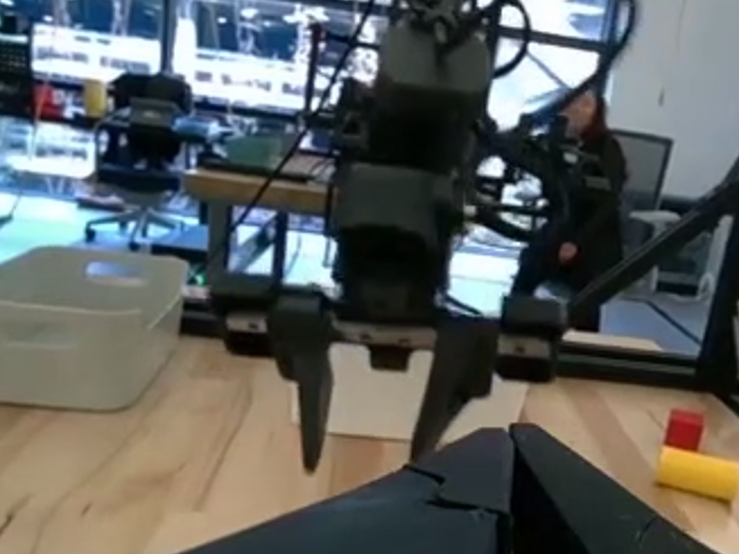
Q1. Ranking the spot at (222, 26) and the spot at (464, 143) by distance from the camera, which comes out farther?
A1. the spot at (222, 26)

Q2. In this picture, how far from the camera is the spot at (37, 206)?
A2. 4.58 m

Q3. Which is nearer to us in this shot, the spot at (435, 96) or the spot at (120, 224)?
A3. the spot at (435, 96)

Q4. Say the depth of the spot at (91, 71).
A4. 4.44 m

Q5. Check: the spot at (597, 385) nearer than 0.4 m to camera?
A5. no

